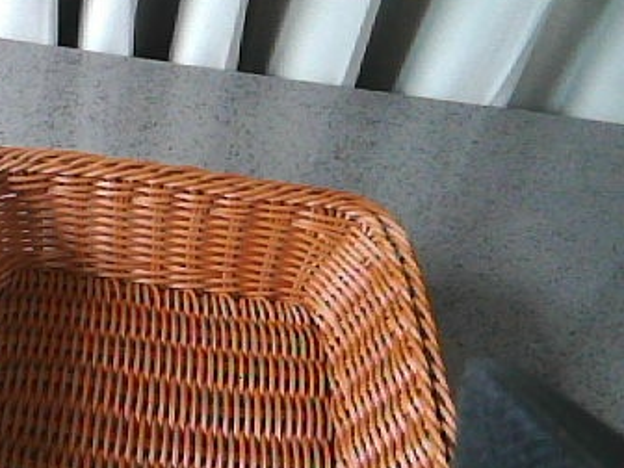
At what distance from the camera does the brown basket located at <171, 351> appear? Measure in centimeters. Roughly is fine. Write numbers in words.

forty-six centimetres

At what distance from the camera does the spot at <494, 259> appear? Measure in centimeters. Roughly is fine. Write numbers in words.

sixty centimetres

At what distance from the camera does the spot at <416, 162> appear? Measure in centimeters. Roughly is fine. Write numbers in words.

sixty-six centimetres

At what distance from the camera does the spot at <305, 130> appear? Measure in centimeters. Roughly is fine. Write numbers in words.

sixty-five centimetres

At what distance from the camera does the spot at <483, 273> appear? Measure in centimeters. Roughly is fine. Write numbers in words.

fifty-nine centimetres

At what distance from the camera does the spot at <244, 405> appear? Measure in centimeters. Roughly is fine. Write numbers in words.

forty-four centimetres

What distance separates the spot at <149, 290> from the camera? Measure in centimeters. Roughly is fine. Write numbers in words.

forty-eight centimetres

